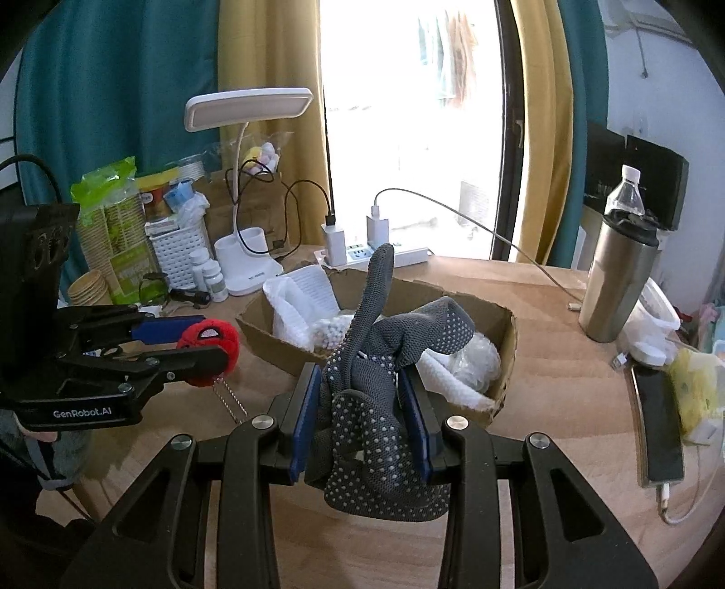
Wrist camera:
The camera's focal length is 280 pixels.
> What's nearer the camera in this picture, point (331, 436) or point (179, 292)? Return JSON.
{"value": "point (331, 436)"}
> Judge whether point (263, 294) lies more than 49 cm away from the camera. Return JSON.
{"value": false}
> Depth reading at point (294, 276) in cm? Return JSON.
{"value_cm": 32.0}
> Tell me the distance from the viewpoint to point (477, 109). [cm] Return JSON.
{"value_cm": 120.6}
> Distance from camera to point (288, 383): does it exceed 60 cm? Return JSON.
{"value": false}
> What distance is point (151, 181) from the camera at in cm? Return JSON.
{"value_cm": 33.3}
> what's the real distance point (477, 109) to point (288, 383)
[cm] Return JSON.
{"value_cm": 164.6}
